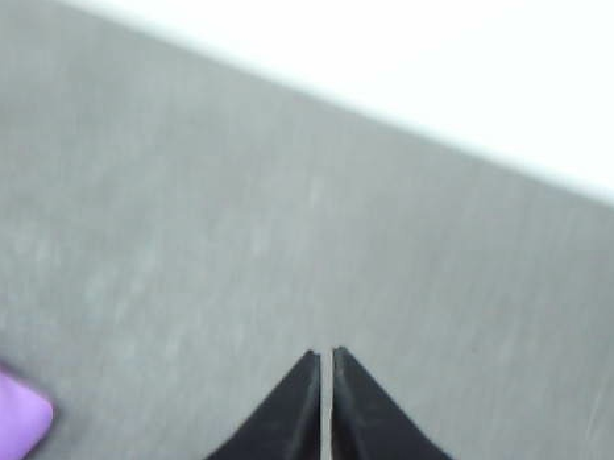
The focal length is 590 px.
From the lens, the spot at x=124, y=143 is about 56.6 centimetres away.
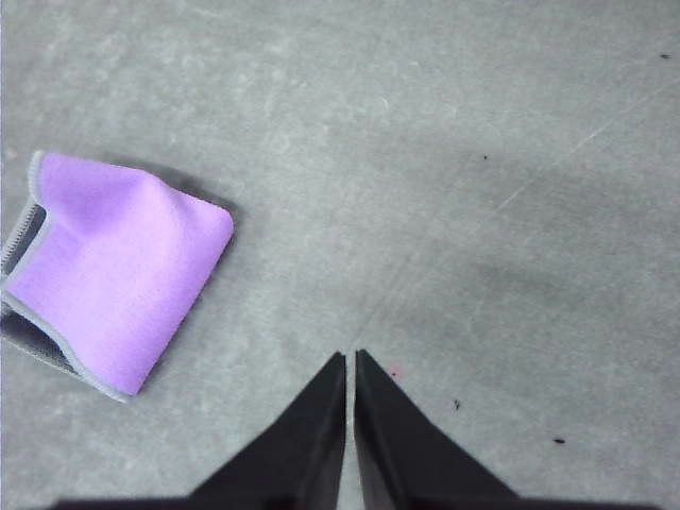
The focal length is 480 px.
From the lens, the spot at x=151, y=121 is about 35.2 centimetres away.
